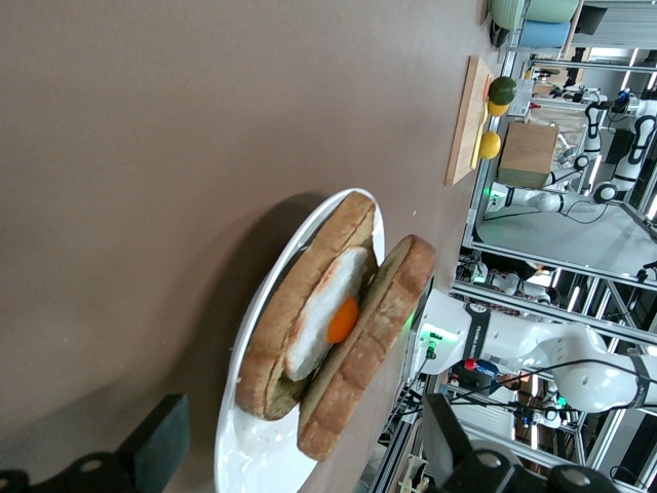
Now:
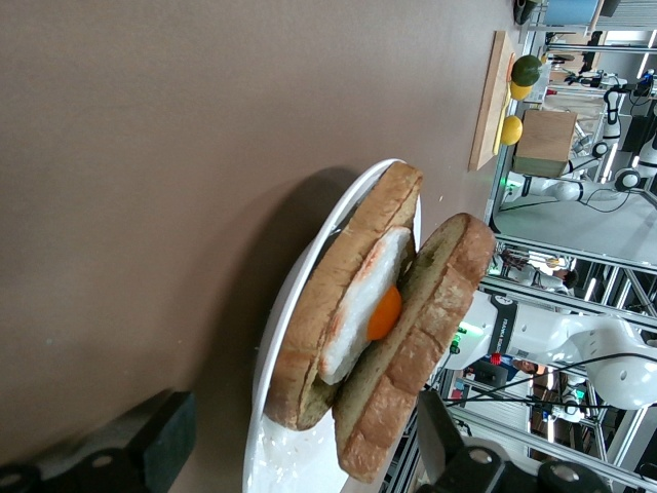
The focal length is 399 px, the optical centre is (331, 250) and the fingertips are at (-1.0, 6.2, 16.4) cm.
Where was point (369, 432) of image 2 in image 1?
[323, 420]
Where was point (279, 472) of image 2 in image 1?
[249, 460]
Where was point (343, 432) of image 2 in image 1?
[303, 421]
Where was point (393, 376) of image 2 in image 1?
[345, 373]
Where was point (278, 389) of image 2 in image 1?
[247, 383]
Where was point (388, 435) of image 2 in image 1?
[339, 423]
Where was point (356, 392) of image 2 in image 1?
[317, 388]
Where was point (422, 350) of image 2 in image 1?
[369, 352]
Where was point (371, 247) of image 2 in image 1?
[328, 264]
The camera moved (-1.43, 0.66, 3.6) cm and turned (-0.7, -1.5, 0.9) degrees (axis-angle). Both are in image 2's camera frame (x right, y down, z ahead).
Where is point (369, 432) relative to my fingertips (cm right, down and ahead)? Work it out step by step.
Same point in image 1: (323, 420)
Lens distortion: small
Without the rotation = (323, 420) rotated by (0.7, 1.5, -0.9) degrees = (336, 414)
Shift in x = 336 - 369 = -33 px
Pixels from centre = 336 - 331 = 5 px
Depth = (focal length · move right - pixels from centre · move ahead) / shift = (399 · (-1.43) - 5 · 3.6) / (-33) = (-570.57 - 18) / (-33) = -588.57 / (-33) = 17.8 cm
Right of the camera = (x - centre x) · depth / focal length = (369 - 331) · 17.8 / 399 = 1.7 cm
Down from the camera = (y - centre y) · depth / focal length = (432 - 250) · 17.8 / 399 = 8.1 cm
Offset = (right, down, depth) - fingertips = (1.7, 8.1, 17.8) - (-1.0, 6.2, 16.4) = (2.7, 1.9, 1.4) cm
Between the fingers? no
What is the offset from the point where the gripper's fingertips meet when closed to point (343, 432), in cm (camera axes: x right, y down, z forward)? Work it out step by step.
Same point in image 1: (303, 421)
Lens distortion: small
Without the rotation = (303, 421) rotated by (0.7, 1.5, -0.9) degrees = (316, 415)
Shift in x = 316 - 343 = -27 px
Pixels from centre = 316 - 331 = -15 px
Depth = (focal length · move right - pixels from centre · move ahead) / shift = (399 · (-1.43) - (-15) · 3.6) / (-27) = (-570.57 - (-54)) / (-27) = -516.57 / (-27) = 19.1 cm
Right of the camera = (x - centre x) · depth / focal length = (343 - 331) · 19.1 / 399 = 0.6 cm
Down from the camera = (y - centre y) · depth / focal length = (432 - 250) · 19.1 / 399 = 8.7 cm
Offset = (right, down, depth) - fingertips = (0.6, 8.7, 19.1) - (-1.0, 6.2, 16.4) = (1.6, 2.5, 2.7) cm
Between the fingers? no
